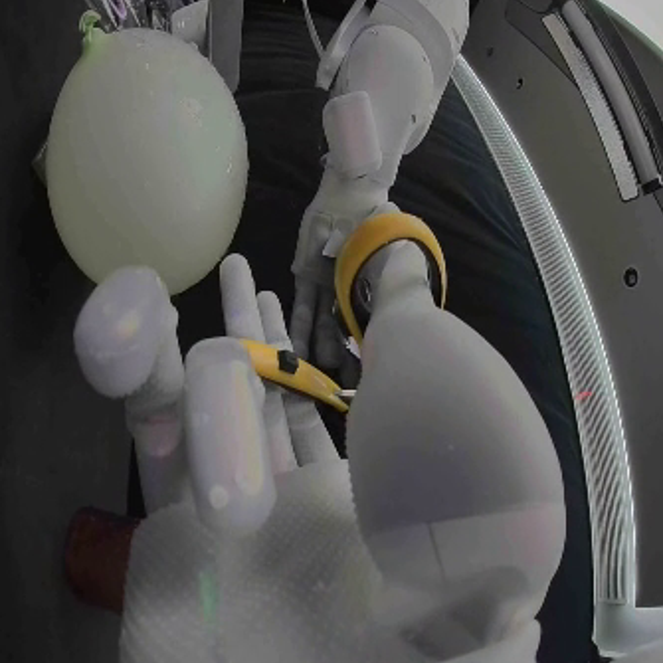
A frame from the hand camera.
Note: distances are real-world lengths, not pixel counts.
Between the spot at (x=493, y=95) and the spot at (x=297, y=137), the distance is 170.2 centimeters.
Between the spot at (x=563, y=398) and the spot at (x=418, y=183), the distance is 110.8 centimeters.
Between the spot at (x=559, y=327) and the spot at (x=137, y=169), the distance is 164.8 centimeters.
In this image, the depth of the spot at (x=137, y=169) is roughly 11.3 centimeters.
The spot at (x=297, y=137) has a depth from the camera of 102.9 centimeters.
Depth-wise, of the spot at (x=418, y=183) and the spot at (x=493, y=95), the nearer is the spot at (x=418, y=183).
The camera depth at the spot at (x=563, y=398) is 97.3 centimeters.
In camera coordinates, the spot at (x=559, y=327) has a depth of 110.5 centimeters.
